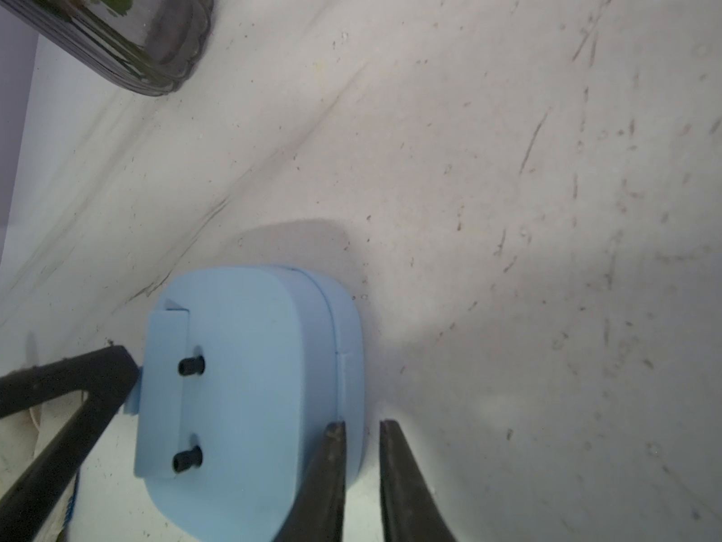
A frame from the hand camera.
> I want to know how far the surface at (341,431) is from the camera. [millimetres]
Approx. 89 millimetres
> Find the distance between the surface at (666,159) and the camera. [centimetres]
Approx. 8.5 centimetres
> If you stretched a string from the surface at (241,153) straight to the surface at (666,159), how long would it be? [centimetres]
Approx. 18.1 centimetres
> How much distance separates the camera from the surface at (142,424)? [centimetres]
Approx. 11.3 centimetres
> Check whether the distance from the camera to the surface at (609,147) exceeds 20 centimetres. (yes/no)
No
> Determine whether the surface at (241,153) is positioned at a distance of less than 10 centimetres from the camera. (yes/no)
No
